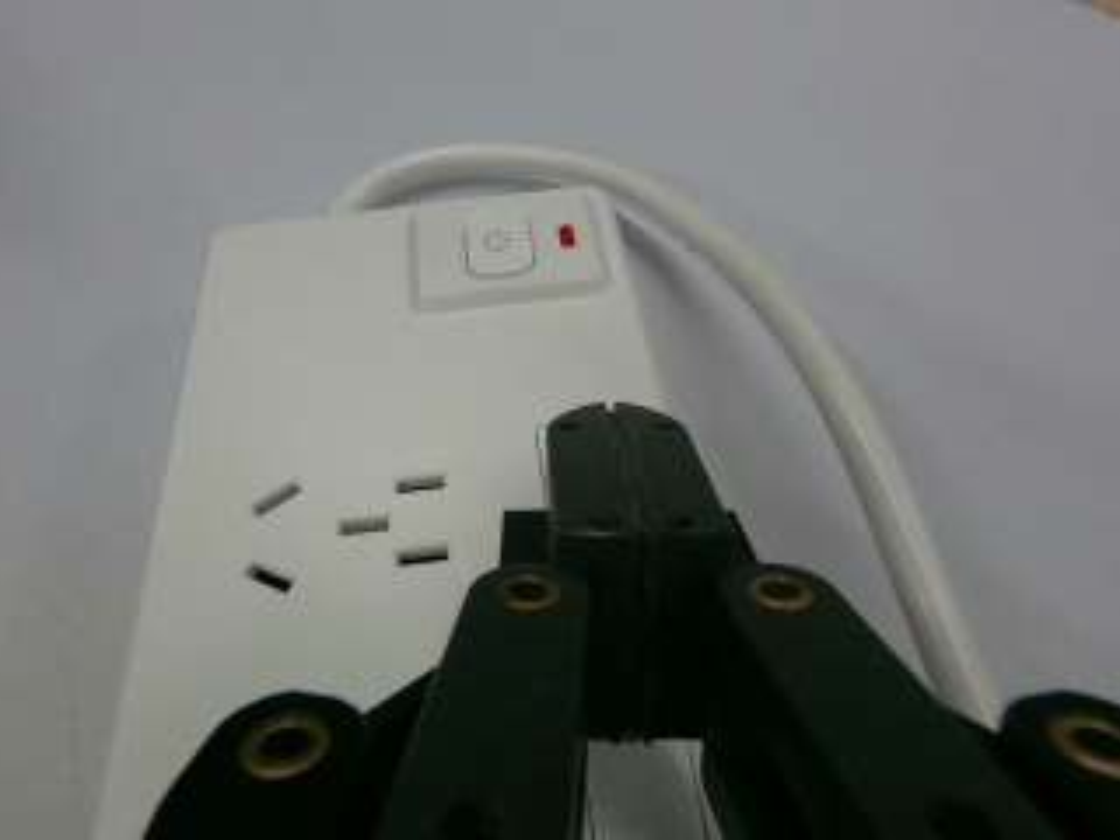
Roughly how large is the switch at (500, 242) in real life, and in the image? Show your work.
True size ≈ 1.2 cm
Edge pixels: (468, 247), (530, 238)
Apparent size = √((530 - 468)² + (247 - 238)²) = 63 px
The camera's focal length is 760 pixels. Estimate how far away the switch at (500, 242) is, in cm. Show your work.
Depth = focal length × true size / apparent size = 760 × 1.2 / 63 = 14.5 cm
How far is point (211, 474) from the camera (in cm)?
12.4
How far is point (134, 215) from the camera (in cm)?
20.3
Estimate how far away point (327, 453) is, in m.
0.126
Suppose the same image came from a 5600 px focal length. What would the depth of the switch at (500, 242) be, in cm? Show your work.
Depth = focal length × true size / apparent size = 5600 × 1.2 / 63 = 106.7 cm
